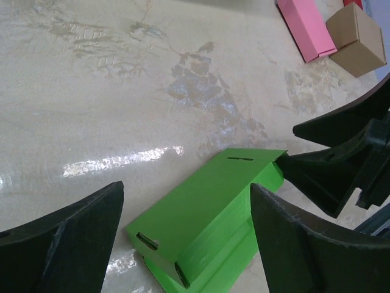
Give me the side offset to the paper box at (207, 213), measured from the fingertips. 0.015 m right
